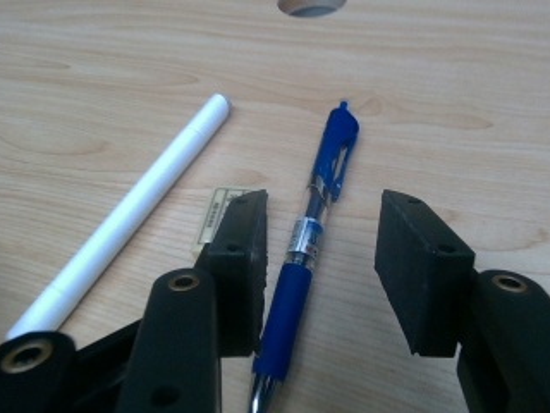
Question: Verify: pixel column 253, row 262 has smaller depth from the camera than the blue pen seen at column 313, row 233.
Answer: Yes

Question: Give the depth of pixel column 411, row 47 relative to the camera. Tell me briefly.
Answer: The depth at pixel column 411, row 47 is 0.219 m.

Question: distance from camera to pixel column 427, row 147? Use a full sentence.
Answer: Judging by eye, pixel column 427, row 147 is 0.173 m from the camera.

Question: What depth does the camera see pixel column 270, row 284 at? Use a full sentence.
Answer: Relative to the camera, pixel column 270, row 284 sits at a depth of 0.143 m.

Question: Please tell me the depth of pixel column 98, row 86 as seen from the camera. Use a full sentence.
Answer: Pixel column 98, row 86 has a depth from the camera of 0.236 m.

Question: Which object, pixel column 274, row 224 or pixel column 140, row 121, has more distance to the camera? Use a full sentence.
Answer: Depth comparison of pixel column 274, row 224 and pixel column 140, row 121: the farther is pixel column 140, row 121.

Question: Tell me the distance between pixel column 427, row 147 and the blue pen seen at column 313, row 233. Use a full sentence.
Answer: The distance of pixel column 427, row 147 from the blue pen seen at column 313, row 233 is about 0.075 m.

